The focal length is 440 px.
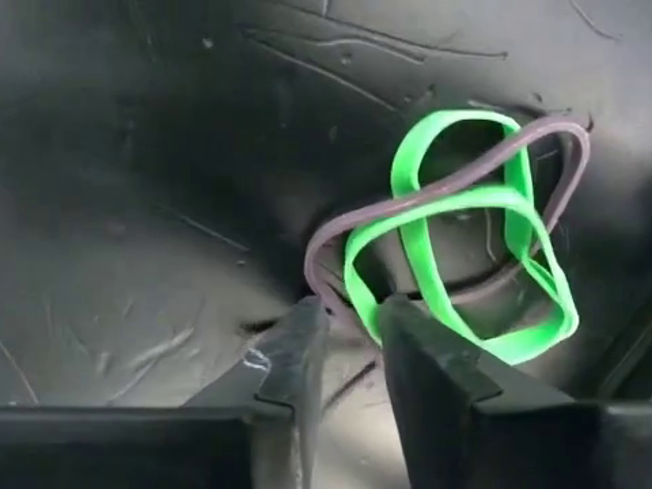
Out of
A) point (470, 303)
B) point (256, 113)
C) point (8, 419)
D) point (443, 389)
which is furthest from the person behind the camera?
point (470, 303)

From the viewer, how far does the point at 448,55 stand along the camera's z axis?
9.2 centimetres

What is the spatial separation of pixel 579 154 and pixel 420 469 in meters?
0.082

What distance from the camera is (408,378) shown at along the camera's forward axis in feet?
0.282

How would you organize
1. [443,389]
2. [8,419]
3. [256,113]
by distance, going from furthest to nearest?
[256,113] > [443,389] > [8,419]

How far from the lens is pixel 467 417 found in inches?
2.45

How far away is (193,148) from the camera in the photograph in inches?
3.65

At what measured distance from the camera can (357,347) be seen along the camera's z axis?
115 millimetres

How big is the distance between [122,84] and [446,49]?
65mm

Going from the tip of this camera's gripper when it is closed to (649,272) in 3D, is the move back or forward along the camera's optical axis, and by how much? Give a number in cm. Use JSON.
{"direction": "forward", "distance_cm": 2.3}

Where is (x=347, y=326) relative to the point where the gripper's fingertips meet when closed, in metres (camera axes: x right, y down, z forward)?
(-0.004, 0.002, 0.003)

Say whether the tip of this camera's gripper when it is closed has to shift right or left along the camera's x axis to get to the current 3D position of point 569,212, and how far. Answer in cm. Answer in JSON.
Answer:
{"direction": "right", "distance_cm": 5.5}

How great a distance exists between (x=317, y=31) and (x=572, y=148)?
0.225 feet

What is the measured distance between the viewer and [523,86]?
99 mm

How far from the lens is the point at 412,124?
9.7cm

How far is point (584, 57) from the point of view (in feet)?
0.321

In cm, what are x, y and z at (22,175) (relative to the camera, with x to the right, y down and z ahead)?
(-6.3, -1.4, 9.0)

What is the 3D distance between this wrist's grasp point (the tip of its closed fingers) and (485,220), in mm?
39

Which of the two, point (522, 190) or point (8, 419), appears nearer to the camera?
point (8, 419)

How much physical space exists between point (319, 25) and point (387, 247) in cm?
5.2

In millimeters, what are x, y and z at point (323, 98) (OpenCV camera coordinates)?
(0, -30, 92)

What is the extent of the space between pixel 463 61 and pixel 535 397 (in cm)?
6.8

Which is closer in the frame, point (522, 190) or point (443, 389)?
point (443, 389)

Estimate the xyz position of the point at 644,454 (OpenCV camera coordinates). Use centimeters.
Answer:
(2.6, 1.7, 3.6)

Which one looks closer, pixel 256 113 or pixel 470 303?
pixel 256 113

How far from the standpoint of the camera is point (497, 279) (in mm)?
119

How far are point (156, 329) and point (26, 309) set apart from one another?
34 mm
